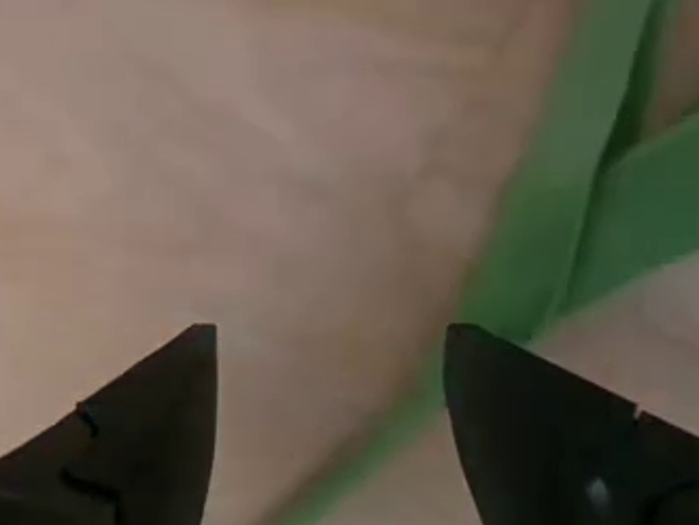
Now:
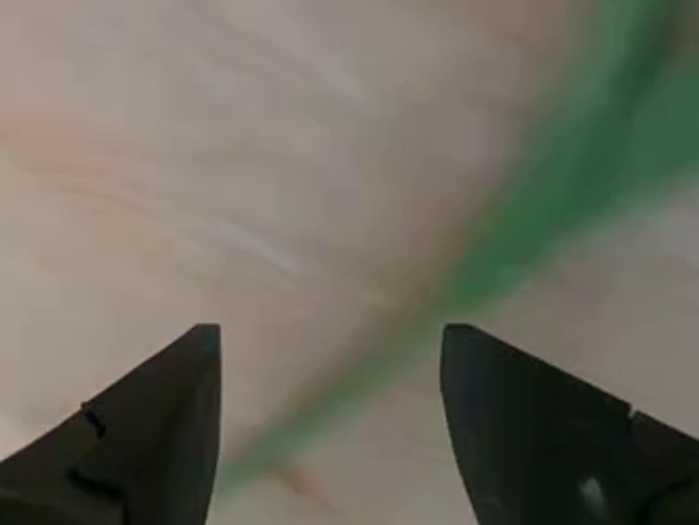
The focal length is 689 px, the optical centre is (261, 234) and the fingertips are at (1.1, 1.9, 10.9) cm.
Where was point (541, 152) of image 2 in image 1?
[521, 227]
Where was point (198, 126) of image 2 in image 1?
[160, 210]
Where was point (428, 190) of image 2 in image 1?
[404, 275]
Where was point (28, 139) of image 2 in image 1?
out of view
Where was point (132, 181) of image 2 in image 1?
[91, 269]
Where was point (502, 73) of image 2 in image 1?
[477, 149]
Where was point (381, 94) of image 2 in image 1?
[352, 174]
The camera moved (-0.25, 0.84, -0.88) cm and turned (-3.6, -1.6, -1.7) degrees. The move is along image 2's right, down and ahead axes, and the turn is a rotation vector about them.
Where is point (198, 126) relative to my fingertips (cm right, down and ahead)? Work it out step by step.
Match in image 1: (160, 210)
Lens distortion: small
Without the rotation = (160, 210) rotated by (3.6, 1.6, 1.7) degrees = (181, 164)
Shift in y = 164 - 126 = 38 px
Pixels from centre = 164 - 234 = -70 px
Depth = (focal length * move down - pixels from centre * move ahead) / shift = (689 * 0.84 - (-70) * (-0.88)) / 38 = (578.76 - 61.6) / 38 = 517.16 / 38 = 13.6 cm
Right of the camera = (x - centre x) * depth / focal length = (198 - 261) * 13.6 / 689 = -1.2 cm
Down from the camera = (y - centre y) * depth / focal length = (126 - 234) * 13.6 / 689 = -2.1 cm
Offset = (right, down, depth) - fingertips = (-1.2, -2.1, 13.6) - (1.1, 1.9, 10.9) = (-2.3, -4.0, 2.7) cm
Would closing now pinch that exact spot? no
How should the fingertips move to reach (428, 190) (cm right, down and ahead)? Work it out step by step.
Match in image 1: (404, 275)
Lens distortion: small
Without the rotation = (404, 275) rotated by (3.6, 1.6, 1.7) degrees = (423, 236)
Shift in y = 236 - 190 = 46 px
Pixels from centre = 236 - 234 = 2 px
Depth = (focal length * move down - pixels from centre * move ahead) / shift = (689 * 0.84 - 2 * (-0.88)) / 46 = (578.76 - (-1.76)) / 46 = 580.52 / 46 = 12.6 cm
Right of the camera = (x - centre x) * depth / focal length = (428 - 261) * 12.6 / 689 = 3.1 cm
Down from the camera = (y - centre y) * depth / focal length = (190 - 234) * 12.6 / 689 = -0.8 cm
Offset = (right, down, depth) - fingertips = (3.1, -0.8, 12.6) - (1.1, 1.9, 10.9) = (2.0, -2.7, 1.7) cm
Would closing now pinch that exact spot? no
